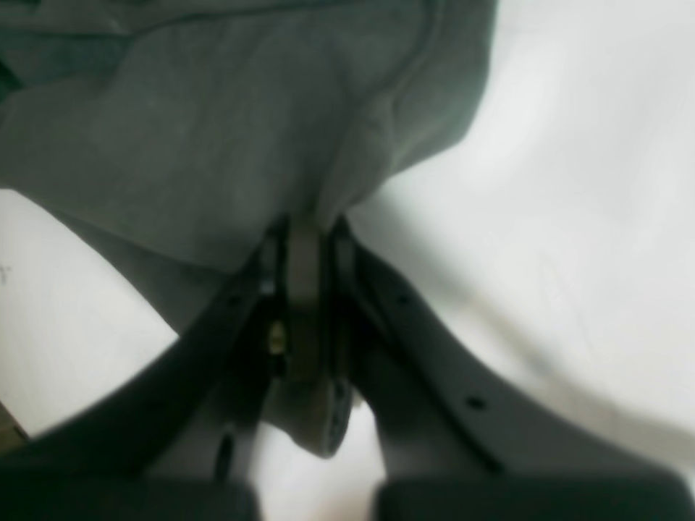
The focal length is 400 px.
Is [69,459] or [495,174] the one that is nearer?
[69,459]

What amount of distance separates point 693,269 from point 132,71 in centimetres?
21.6

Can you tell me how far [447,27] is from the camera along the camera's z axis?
115 mm

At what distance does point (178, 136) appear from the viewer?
6.51 inches

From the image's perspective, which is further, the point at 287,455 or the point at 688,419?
the point at 287,455

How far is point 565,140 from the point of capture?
110 mm

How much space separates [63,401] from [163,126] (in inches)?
7.41

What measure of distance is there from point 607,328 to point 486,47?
0.275 feet

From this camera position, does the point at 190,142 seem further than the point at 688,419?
Yes

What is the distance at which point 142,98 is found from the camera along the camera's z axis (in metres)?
0.174

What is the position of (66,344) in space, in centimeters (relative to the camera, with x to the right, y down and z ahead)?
(-17.2, 5.1, 23.1)

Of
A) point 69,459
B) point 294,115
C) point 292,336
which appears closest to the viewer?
point 69,459

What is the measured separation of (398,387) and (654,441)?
3.07 inches

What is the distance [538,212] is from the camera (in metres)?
0.114

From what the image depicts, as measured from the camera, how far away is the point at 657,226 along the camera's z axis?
0.102m

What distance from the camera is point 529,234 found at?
0.115 meters

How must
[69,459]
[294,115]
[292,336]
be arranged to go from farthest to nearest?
1. [294,115]
2. [292,336]
3. [69,459]

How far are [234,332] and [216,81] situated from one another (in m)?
0.121

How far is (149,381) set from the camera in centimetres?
6.0

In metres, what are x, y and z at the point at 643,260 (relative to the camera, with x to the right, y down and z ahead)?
(0.073, 0.000, 0.104)

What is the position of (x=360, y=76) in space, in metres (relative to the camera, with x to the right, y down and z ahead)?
(0.004, -0.058, 0.126)

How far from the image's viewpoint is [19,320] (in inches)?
10.30

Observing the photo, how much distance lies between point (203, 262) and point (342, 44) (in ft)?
0.319
